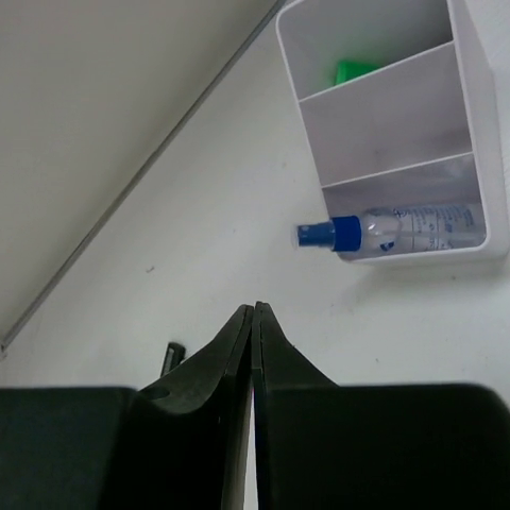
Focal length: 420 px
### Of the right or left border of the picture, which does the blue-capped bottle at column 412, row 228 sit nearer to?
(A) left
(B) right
B

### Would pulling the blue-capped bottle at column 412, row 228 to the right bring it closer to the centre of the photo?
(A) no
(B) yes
A

